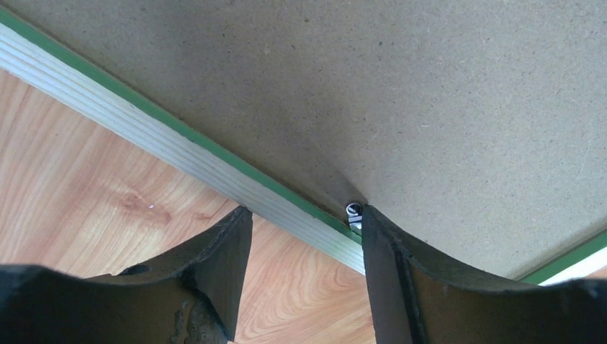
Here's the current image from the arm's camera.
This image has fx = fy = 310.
**Question:** Is the point at (126, 61) more in the foreground than the point at (451, 147)? Reply YES or NO.
**Answer:** YES.

**Question:** Which of the point at (351, 216) or the point at (388, 107) is the shorter distance from the camera?
**Answer:** point at (388, 107)

**Question:** How far back from the lens is the point at (112, 233)? Answer in centimetres. Number only.
**Answer:** 16.9

**Question:** what is distance of the point at (156, 47) to the camera
Answer in centimetres. Number only.
**Answer:** 10.9

**Question:** How long would a straight line from the point at (451, 147) to the point at (126, 61) be? Answer in centimetres. Number only.
**Answer:** 13.3

**Question:** i need the depth for the point at (409, 184)
Answer in centimetres. Number only.
**Answer:** 14.4

